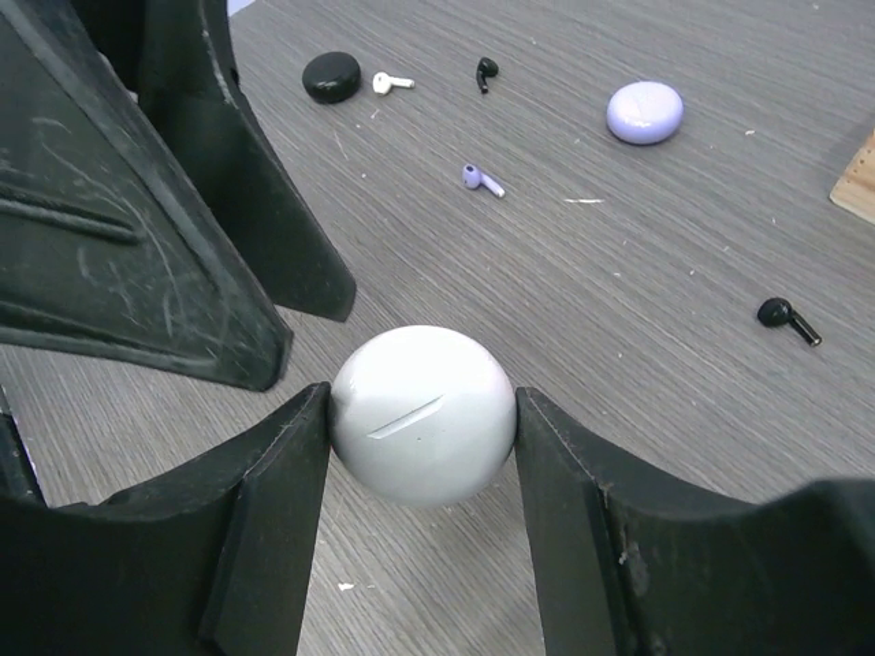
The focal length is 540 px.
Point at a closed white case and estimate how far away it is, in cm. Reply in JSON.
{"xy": [417, 397], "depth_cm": 12.9}
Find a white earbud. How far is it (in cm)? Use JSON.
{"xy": [393, 82], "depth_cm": 43.6}
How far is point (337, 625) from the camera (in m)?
0.256
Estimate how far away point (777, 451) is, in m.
0.259
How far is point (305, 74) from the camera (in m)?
0.441
